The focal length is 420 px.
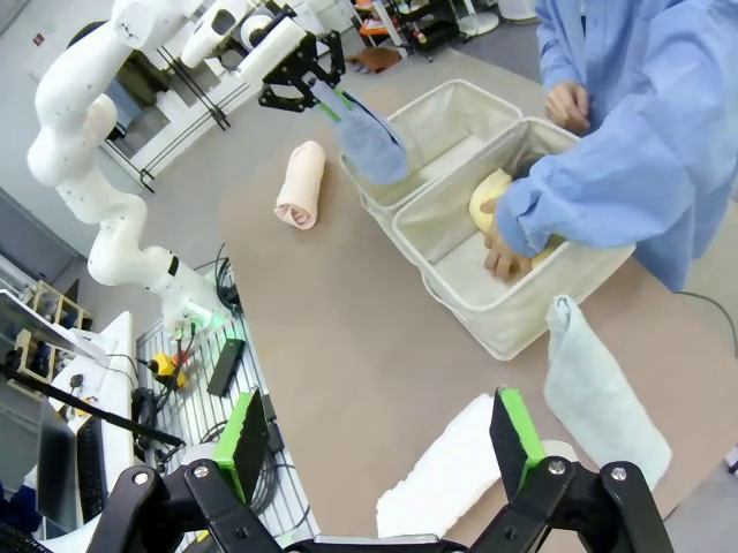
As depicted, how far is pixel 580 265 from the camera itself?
0.473 meters

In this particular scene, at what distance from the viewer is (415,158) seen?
0.802m

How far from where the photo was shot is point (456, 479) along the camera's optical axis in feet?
1.388

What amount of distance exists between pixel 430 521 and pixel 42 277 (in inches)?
205.95

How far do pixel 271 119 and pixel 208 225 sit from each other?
1.218m

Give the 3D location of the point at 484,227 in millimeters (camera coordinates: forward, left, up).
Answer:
(623, -176, 91)

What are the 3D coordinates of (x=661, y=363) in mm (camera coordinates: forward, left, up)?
(439, -373, -98)

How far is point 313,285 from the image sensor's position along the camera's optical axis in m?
0.791

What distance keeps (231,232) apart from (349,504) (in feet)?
2.448

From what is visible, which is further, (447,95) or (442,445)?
(447,95)

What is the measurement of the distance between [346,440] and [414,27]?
3.104 m

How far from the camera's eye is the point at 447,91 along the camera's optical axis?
0.732 meters

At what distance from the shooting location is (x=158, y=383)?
1.055 metres

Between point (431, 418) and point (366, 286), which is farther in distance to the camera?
point (366, 286)

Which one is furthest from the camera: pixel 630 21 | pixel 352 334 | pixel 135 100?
pixel 135 100

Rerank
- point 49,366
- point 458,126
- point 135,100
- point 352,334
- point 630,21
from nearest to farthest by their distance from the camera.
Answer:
point 630,21 → point 352,334 → point 458,126 → point 49,366 → point 135,100

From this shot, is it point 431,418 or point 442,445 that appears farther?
point 431,418

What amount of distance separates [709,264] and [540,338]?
127.6 cm

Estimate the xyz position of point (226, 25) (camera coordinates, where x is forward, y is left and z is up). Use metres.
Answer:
(0.352, 0.146, 0.266)

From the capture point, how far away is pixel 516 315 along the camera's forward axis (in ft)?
1.552

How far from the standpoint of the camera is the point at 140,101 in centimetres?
366.9

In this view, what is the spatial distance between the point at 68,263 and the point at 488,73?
473.1 centimetres

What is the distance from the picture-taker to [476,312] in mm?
455
